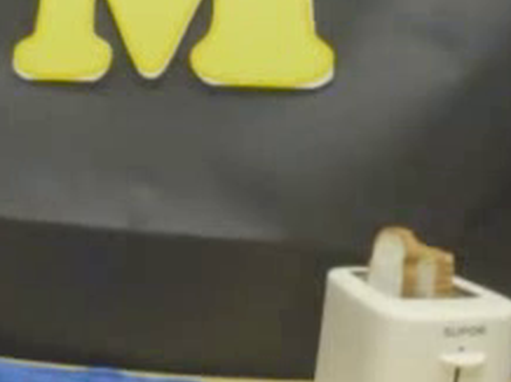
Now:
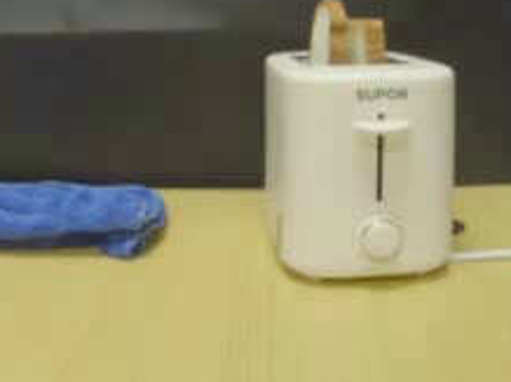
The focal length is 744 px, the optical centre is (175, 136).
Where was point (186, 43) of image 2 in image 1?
[244, 249]
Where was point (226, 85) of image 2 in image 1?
[278, 285]
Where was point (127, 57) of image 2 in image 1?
[185, 252]
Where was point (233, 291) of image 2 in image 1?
out of view
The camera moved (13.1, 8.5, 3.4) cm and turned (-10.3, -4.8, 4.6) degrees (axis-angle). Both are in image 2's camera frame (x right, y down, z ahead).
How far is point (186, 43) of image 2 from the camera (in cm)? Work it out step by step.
Same point in image 1: (244, 249)
Lens distortion: too large to triangulate
Estimated depth ≈ 73.5 cm
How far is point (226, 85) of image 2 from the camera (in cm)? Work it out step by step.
Same point in image 1: (278, 285)
Lens distortion: too large to triangulate
Estimated depth ≈ 73.5 cm
